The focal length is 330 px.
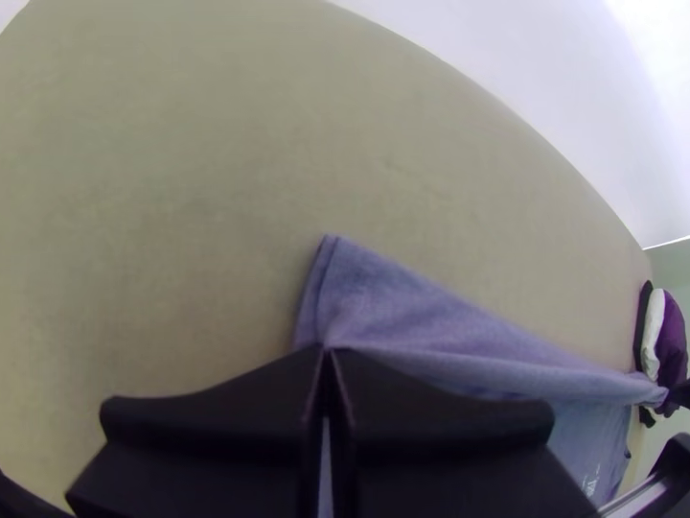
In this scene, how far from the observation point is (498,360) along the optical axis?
19.2cm

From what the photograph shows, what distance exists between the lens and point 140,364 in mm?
110

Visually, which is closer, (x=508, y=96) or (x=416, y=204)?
(x=416, y=204)

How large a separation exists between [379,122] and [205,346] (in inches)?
6.32

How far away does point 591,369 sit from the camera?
0.285m

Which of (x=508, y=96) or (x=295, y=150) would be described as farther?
(x=508, y=96)

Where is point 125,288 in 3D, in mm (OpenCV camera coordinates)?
(-89, 12, 113)

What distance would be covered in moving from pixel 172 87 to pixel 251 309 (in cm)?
11.9

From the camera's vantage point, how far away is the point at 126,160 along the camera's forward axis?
0.120 m

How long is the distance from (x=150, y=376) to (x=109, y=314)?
0.100 feet

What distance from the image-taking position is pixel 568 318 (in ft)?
0.891

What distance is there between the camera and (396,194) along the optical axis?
7.36 inches

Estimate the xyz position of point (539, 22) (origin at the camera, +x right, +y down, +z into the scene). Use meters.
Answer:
(0.239, -0.283, 0.269)

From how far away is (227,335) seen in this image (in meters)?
0.130

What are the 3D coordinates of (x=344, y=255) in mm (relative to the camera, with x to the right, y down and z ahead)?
(0, -2, 159)

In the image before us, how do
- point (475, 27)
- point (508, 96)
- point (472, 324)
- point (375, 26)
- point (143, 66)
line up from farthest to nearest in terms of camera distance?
point (508, 96) > point (475, 27) > point (375, 26) > point (472, 324) > point (143, 66)

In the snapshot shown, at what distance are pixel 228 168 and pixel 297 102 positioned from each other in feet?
0.192

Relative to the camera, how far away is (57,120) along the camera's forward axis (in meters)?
0.104

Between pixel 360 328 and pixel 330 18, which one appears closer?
pixel 360 328

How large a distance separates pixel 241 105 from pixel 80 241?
102mm

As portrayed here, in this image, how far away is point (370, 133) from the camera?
187mm

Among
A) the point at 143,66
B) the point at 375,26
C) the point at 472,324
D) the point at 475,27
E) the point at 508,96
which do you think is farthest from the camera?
the point at 508,96

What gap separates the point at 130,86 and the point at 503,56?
421 millimetres
